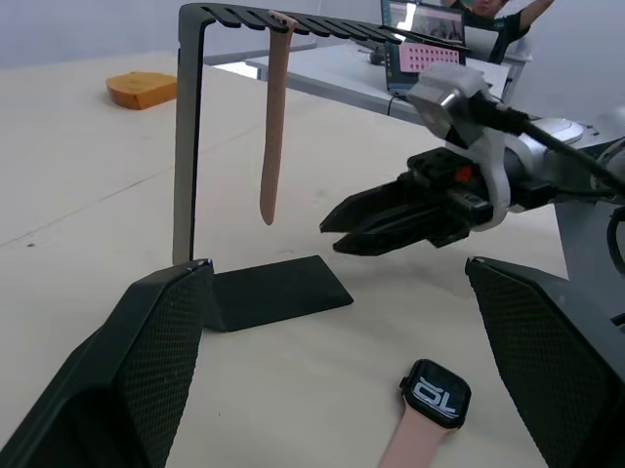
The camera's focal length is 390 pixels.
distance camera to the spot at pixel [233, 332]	23.2 centimeters
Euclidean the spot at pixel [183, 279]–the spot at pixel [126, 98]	50.1 centimeters
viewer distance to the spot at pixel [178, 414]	7.8 centimeters
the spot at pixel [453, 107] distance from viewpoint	21.2 centimeters
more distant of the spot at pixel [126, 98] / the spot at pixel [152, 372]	the spot at pixel [126, 98]
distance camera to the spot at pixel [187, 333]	8.4 centimeters
